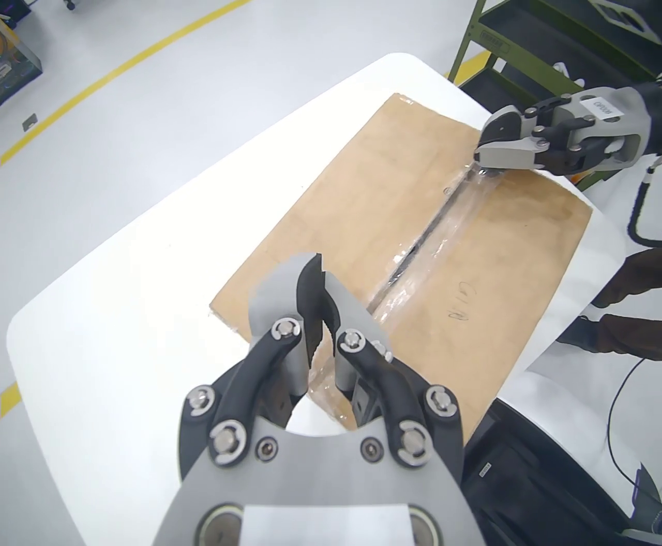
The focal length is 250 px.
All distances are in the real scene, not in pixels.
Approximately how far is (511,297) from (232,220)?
0.408 metres

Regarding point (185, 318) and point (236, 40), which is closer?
point (185, 318)

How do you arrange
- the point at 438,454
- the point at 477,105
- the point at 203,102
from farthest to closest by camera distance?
the point at 203,102 → the point at 477,105 → the point at 438,454

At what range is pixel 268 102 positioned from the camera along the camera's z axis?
136.9cm

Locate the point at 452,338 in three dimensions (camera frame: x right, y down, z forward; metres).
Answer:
(0.110, 0.053, 0.206)

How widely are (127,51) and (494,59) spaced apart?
2.318m

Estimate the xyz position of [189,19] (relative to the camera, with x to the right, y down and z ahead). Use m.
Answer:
(-0.990, -1.897, 1.663)

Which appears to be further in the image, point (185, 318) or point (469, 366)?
point (185, 318)

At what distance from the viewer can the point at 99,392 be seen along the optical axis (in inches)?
14.53

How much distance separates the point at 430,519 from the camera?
4.7cm

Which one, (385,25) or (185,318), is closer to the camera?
(185,318)

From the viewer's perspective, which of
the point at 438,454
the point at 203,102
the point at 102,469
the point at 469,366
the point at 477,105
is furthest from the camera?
the point at 203,102

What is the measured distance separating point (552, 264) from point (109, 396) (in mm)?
601

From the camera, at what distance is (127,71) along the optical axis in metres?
1.529

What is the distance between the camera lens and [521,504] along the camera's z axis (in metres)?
0.521

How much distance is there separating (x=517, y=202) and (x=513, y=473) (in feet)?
2.380

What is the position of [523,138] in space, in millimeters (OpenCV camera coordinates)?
(183, -125, 212)

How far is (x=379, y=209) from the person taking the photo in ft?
0.788

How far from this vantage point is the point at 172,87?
56.99 inches

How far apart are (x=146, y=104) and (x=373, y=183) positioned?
6.150 ft

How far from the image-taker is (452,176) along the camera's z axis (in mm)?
244

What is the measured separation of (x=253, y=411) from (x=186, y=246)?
42.9cm

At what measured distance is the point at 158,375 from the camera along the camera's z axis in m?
0.373
